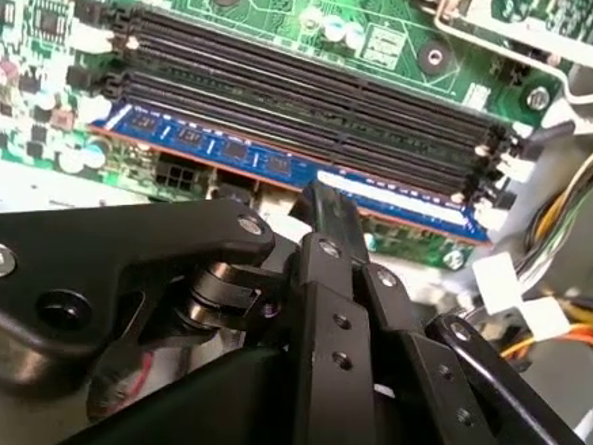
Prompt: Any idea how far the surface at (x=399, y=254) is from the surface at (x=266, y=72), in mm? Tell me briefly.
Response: distance from the surface at (x=399, y=254) to the surface at (x=266, y=72) is roughly 94 mm

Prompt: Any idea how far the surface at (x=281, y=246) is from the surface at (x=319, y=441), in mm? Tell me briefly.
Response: distance from the surface at (x=281, y=246) to the surface at (x=319, y=441) is roughly 63 mm

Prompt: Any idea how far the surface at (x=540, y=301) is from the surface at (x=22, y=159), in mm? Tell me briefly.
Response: distance from the surface at (x=540, y=301) to the surface at (x=22, y=159) is roughly 199 mm

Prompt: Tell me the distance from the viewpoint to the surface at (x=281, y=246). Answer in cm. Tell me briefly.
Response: The depth of the surface at (x=281, y=246) is 12 cm.

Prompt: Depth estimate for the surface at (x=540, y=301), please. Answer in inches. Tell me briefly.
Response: The depth of the surface at (x=540, y=301) is 8 in.

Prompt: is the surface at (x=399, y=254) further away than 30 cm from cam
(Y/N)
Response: N

